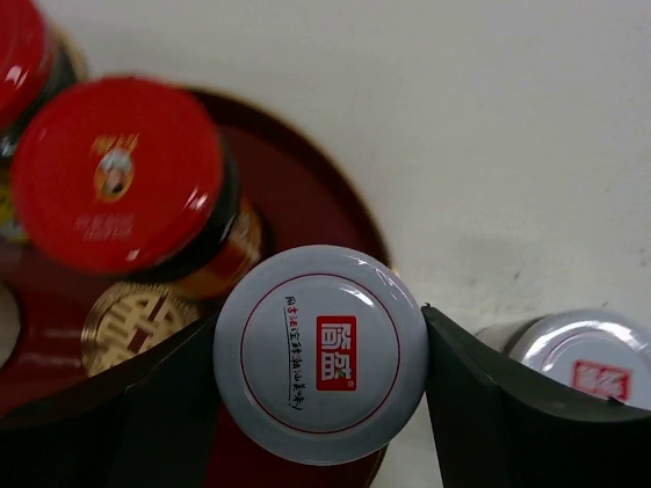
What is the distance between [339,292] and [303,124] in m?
0.192

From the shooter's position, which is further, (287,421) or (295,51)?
(295,51)

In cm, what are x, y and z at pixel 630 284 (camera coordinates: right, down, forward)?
(18.0, 2.4, 26.1)

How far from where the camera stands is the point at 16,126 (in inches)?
6.36

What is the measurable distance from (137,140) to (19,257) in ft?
0.628

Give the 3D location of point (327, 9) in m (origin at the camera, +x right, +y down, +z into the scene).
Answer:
(0.002, -0.161, 0.318)

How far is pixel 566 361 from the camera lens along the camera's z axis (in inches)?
6.44

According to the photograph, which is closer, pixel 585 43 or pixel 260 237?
pixel 260 237

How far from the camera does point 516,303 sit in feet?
0.860

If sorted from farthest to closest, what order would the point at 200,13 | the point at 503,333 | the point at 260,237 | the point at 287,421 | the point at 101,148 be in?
the point at 200,13
the point at 260,237
the point at 503,333
the point at 101,148
the point at 287,421

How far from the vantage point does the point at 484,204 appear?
0.911 feet

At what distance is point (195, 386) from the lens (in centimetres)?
11.3

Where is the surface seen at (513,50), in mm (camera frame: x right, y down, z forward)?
(125, -129, 303)

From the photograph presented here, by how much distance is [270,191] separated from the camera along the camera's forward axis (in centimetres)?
28.4

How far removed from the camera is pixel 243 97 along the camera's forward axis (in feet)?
0.902

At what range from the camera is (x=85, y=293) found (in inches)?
10.75

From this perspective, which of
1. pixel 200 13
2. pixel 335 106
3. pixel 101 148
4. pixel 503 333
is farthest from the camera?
pixel 200 13

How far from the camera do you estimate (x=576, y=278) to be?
0.264 metres

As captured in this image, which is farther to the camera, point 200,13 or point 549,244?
point 200,13

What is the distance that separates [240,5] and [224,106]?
9.1cm

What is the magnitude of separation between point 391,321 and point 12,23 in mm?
159

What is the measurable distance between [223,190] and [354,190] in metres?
0.118

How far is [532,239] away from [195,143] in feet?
0.688
